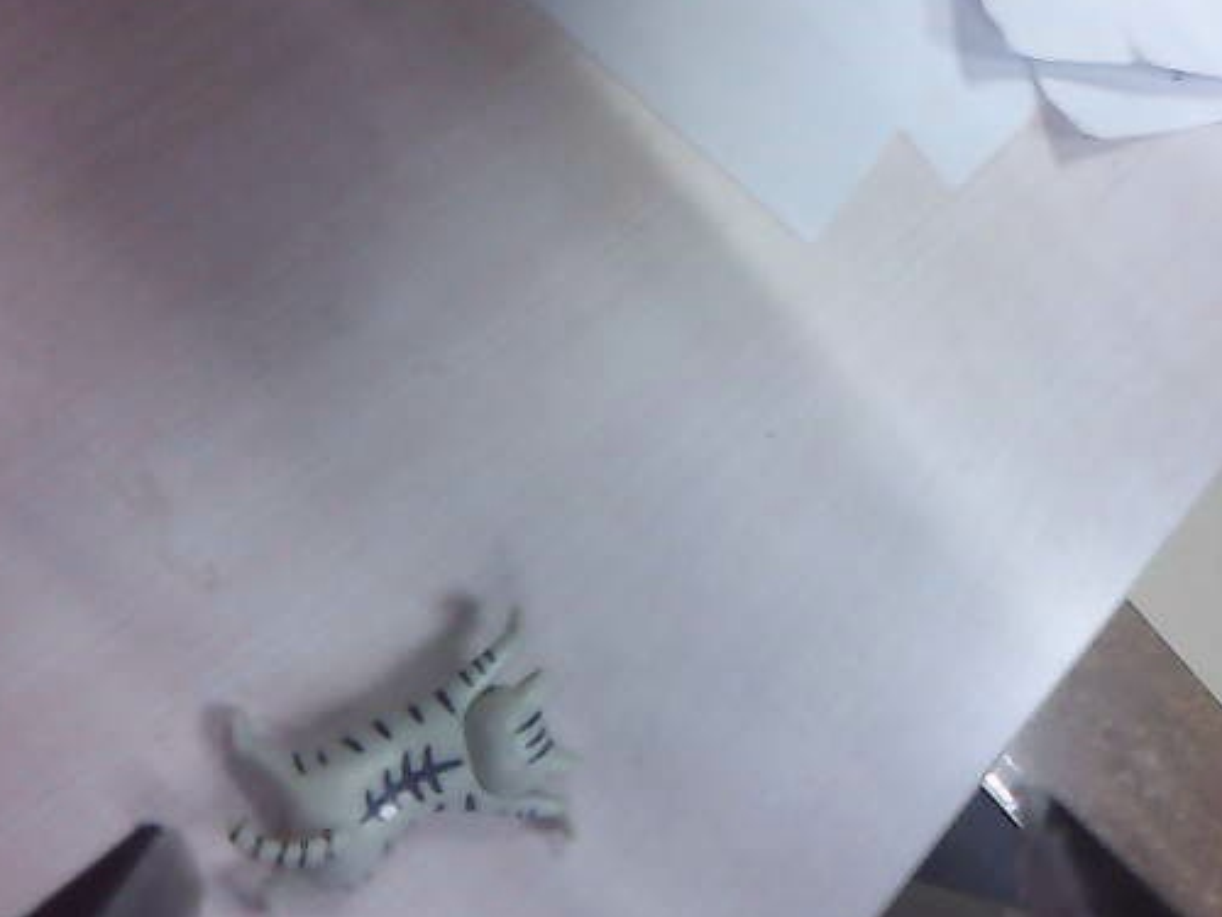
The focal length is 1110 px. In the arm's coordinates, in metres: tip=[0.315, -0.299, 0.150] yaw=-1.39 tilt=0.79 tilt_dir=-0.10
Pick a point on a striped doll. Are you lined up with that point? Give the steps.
Striped doll: at (402, 766)
Going straight down, the gripper lands at: (482, 760)
Gap right in the image ≈ -0.013 m
Gap up in the image ≈ -0.001 m
Image right, in the arm's axes = (cos(yaw), sin(yaw)) = (cos(-1.39), sin(-1.39)) = (0.180, -0.984)
Image up, in the arm's axes = (-sin(yaw), cos(yaw)) = (0.984, 0.180)
Move = gap right · image right + gap up · image up = -0.013 · (0.180, -0.984) + (-0.001) · (0.984, 0.180) = (-0.003, 0.013) m
Target = tip + move = (0.315, -0.299) + (-0.003, 0.013) = (0.312, -0.286) m
Distance to move = √((-0.003)² + 0.013²) = 0.013 m
Lined up (within 0.02 m)? 0.013 < 0.02, so yes
